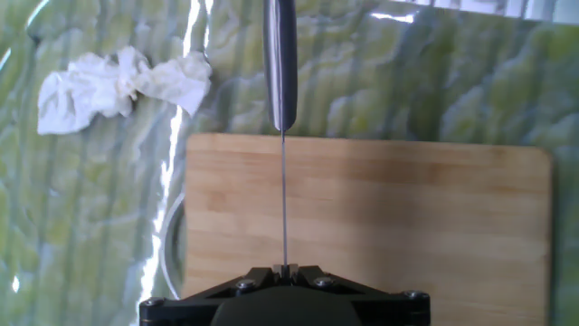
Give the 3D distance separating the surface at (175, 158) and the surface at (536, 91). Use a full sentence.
Going straight from the surface at (175, 158) to the surface at (536, 91) covers 35.6 centimeters.
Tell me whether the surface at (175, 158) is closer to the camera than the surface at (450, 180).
nope
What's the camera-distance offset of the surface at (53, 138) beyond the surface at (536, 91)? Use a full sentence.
The surface at (53, 138) is farther from the camera than the surface at (536, 91) by 9.8 centimeters.
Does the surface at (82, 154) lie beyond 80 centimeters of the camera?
nope
